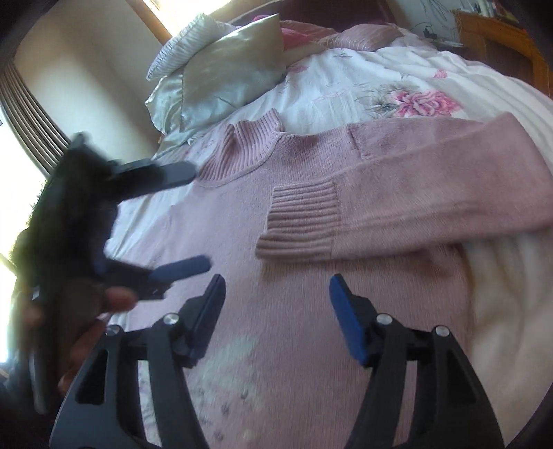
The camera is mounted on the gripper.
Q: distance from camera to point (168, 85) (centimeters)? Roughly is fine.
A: ~71 cm
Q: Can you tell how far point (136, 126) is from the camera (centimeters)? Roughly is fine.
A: ~151 cm
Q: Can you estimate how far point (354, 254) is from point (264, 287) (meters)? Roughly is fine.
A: ~0.08 m
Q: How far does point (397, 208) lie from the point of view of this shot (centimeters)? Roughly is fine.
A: ~14 cm
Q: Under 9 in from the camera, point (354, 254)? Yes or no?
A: Yes
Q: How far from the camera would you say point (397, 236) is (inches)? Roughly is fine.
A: ~5 in
